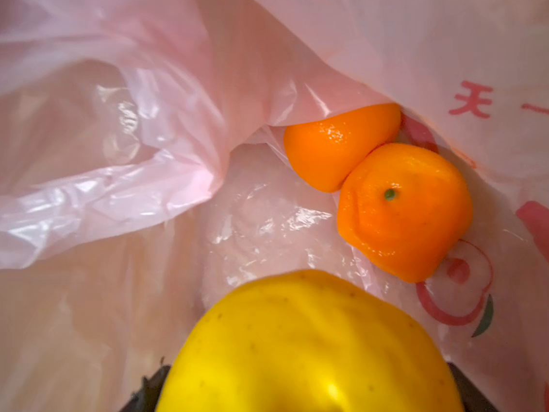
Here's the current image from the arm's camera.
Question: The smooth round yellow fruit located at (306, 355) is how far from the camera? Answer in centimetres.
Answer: 7.5 centimetres

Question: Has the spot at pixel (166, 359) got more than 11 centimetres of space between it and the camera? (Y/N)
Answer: Y

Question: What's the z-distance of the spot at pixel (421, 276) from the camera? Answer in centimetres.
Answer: 17.7 centimetres

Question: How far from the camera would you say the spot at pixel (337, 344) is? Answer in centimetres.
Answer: 7.5 centimetres

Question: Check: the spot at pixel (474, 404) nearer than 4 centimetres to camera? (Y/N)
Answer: N

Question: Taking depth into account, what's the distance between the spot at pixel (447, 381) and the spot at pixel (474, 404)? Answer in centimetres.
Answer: 0.7 centimetres

